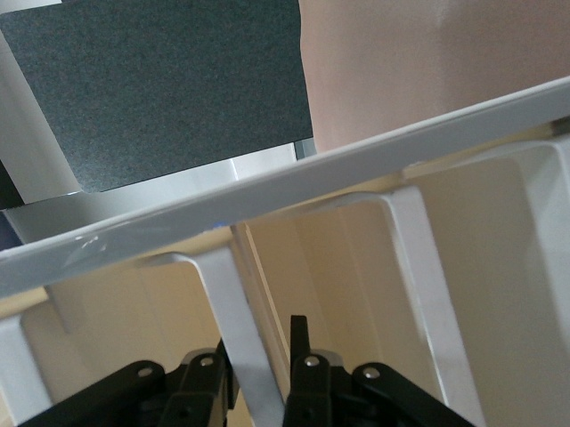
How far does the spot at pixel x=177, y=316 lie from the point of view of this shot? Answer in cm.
14.8
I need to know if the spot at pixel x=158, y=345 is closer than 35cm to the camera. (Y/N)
Y.
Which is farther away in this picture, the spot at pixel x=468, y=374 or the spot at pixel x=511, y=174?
spot at pixel x=511, y=174
